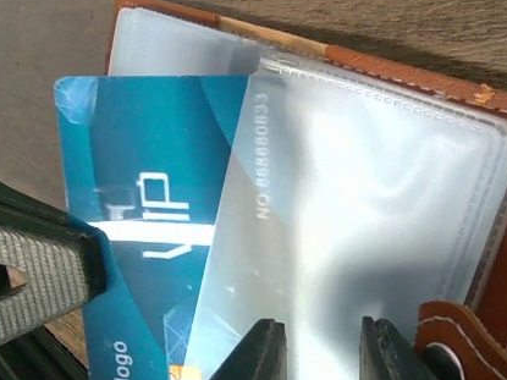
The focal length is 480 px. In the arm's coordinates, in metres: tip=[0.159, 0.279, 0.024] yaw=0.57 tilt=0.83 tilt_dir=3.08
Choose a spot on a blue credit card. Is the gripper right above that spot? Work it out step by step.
Blue credit card: at (145, 141)
Going straight down, the gripper lands at: (341, 342)
Error right in the picture ≈ -0.036 m
Error up in the picture ≈ 0.042 m
Picture right, in the arm's axes = (cos(yaw), sin(yaw)) = (cos(0.57), sin(0.57)) = (0.842, 0.540)
Picture up, in the arm's axes = (-sin(yaw), cos(yaw)) = (-0.540, 0.842)
Move = error right * picture right + error up * picture up = -0.036 * (0.842, 0.540) + 0.042 * (-0.540, 0.842) = (-0.053, 0.016) m
Target = tip + move = (0.159, 0.279) + (-0.053, 0.016) = (0.106, 0.295) m
Distance to move = sqrt((-0.053)^2 + 0.016^2) = 0.055 m
Lined up (within 0.02 m)? 0.055 >= 0.02, so no
